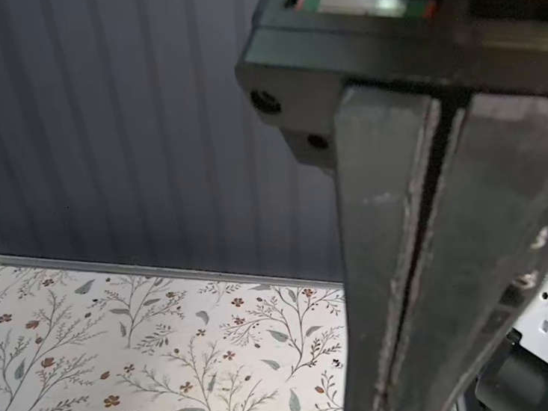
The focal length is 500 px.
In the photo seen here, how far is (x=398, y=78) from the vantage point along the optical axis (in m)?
0.095

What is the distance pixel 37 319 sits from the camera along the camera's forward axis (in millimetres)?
672

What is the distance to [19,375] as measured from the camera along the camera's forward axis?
59.1 cm

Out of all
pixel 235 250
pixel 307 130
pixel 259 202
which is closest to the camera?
pixel 307 130

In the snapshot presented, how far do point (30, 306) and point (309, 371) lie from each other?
386mm

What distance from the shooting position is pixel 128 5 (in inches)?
25.37

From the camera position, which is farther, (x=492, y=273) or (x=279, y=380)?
(x=279, y=380)

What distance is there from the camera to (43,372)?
1.943 feet

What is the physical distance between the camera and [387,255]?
92mm

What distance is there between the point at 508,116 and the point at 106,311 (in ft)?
2.171

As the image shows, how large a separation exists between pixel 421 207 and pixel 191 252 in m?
0.726

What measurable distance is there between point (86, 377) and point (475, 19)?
590 mm

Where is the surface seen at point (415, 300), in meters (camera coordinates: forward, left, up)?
(0.089, -0.026, -0.017)

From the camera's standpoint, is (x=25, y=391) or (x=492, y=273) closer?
(x=492, y=273)

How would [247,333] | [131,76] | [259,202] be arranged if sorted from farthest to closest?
[259,202] > [131,76] > [247,333]

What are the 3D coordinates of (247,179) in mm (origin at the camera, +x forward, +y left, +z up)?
(720, 32, 27)

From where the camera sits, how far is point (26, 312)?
26.93 inches

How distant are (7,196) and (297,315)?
1.554 feet

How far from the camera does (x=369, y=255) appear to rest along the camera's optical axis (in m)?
0.094

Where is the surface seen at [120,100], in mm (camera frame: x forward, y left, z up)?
(703, 191, 117)

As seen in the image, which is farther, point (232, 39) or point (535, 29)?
point (232, 39)

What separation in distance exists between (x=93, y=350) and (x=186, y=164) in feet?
0.855

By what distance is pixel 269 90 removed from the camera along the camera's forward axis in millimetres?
115
